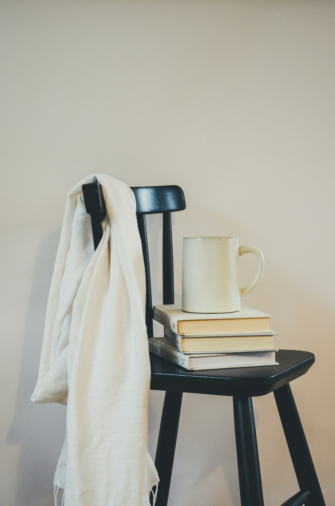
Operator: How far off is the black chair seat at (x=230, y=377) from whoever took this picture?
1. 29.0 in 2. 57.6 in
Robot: 1
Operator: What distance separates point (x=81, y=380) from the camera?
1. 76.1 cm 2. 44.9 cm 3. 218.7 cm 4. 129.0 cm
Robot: 1
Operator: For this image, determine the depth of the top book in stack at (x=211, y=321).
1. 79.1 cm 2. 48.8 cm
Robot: 1
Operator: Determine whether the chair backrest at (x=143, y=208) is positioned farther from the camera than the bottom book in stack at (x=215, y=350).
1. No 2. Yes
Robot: 2
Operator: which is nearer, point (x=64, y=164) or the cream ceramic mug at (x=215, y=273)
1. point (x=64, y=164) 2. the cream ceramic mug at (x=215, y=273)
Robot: 2
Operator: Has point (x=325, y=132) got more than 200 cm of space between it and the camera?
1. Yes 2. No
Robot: 2
